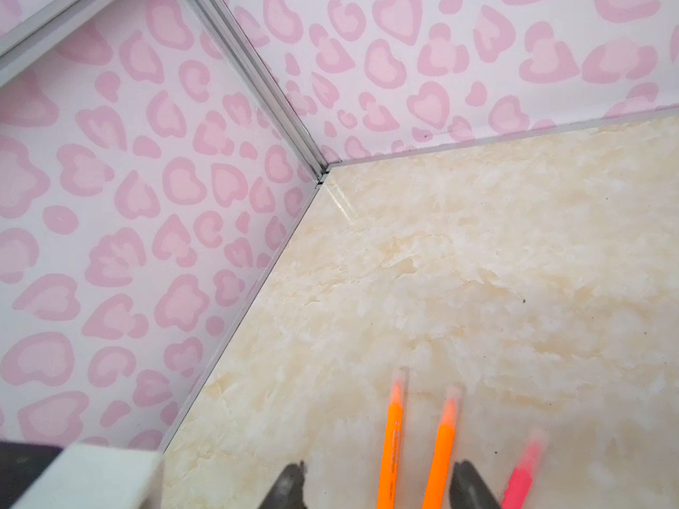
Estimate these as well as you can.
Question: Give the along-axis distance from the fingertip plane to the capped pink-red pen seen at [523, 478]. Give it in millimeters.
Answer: The approach-axis offset between the TCP and the capped pink-red pen seen at [523, 478] is 122 mm.

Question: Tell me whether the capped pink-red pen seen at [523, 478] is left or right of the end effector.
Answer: Measured against the claw, the capped pink-red pen seen at [523, 478] lies right.

